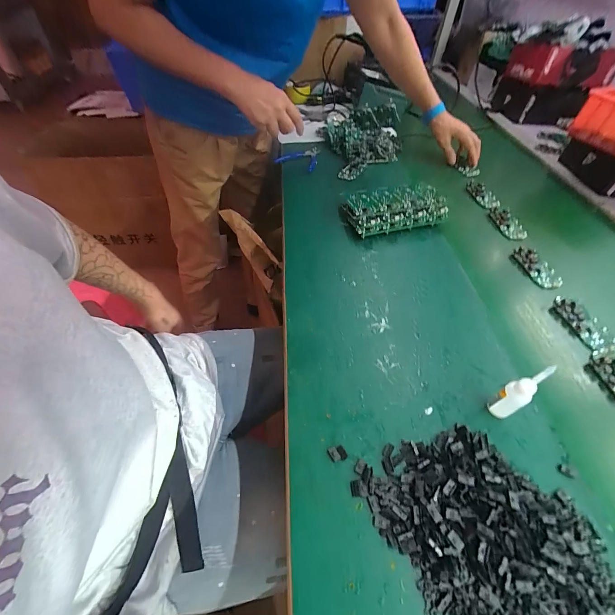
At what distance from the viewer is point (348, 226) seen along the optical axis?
57.6 cm

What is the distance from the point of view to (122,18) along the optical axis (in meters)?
0.457

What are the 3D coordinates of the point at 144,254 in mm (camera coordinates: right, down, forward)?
(-782, -254, 1429)

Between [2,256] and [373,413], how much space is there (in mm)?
338

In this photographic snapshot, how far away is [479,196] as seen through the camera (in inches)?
25.97

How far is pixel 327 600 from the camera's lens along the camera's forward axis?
0.245 meters

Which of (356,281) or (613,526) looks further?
(356,281)

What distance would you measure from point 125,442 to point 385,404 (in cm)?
26.4

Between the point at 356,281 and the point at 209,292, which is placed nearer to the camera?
the point at 356,281

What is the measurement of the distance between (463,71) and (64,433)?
176.2cm

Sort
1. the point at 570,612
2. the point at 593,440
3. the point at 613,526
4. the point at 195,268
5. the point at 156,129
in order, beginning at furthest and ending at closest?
the point at 195,268, the point at 156,129, the point at 593,440, the point at 613,526, the point at 570,612

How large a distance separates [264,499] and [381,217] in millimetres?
497

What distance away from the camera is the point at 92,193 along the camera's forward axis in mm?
1279

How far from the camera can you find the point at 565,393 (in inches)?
14.59

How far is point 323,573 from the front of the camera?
10.10 inches

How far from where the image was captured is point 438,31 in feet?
4.351

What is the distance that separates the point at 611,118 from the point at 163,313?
0.985 meters

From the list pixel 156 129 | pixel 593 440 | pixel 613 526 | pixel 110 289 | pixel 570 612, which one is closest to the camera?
pixel 570 612

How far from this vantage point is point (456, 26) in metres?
1.321

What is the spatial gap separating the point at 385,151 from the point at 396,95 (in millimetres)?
293

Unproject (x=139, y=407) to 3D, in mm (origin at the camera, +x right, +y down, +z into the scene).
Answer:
(-146, 87, 260)

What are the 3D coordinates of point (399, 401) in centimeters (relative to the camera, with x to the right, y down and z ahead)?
(10.9, 11.2, 35.4)
